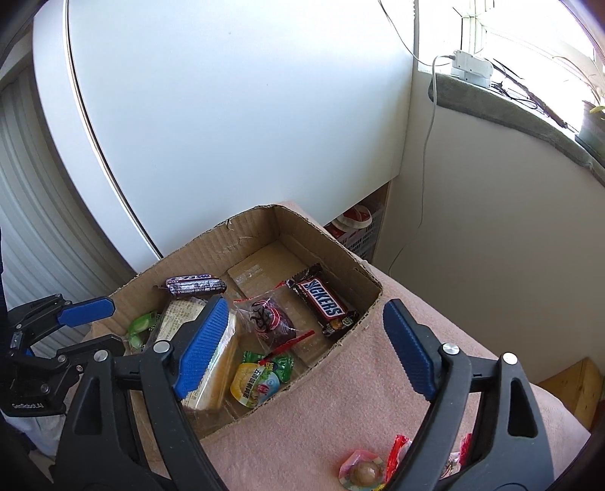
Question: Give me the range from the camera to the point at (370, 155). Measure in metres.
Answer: 0.479 metres

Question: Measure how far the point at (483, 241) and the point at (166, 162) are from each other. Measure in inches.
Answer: 26.6 inches

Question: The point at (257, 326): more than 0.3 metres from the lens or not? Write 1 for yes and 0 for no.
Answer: 0

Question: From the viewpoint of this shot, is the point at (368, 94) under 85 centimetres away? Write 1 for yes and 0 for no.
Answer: 1

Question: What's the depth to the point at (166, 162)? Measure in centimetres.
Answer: 21.4 centimetres

